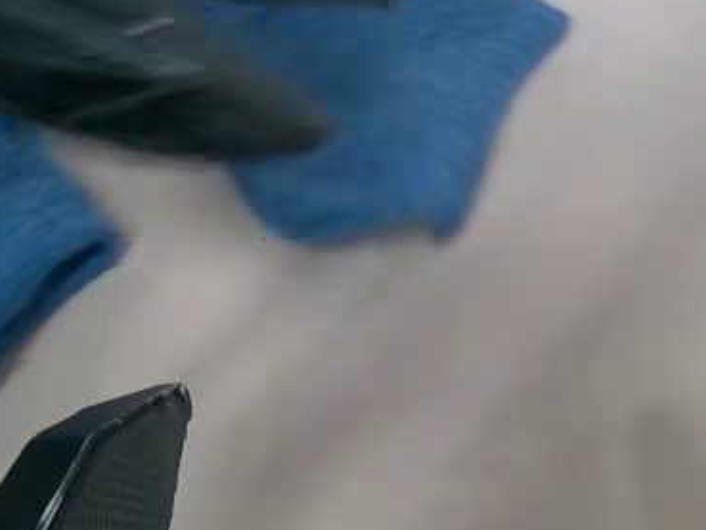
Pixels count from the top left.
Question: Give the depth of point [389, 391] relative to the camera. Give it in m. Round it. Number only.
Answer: 0.14

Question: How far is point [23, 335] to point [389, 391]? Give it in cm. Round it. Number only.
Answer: 8

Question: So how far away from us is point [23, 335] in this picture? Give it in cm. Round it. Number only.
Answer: 16

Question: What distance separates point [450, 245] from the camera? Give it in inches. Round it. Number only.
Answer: 6

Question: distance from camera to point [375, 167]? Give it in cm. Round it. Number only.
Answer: 17

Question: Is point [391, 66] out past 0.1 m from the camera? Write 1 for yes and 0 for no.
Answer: 1

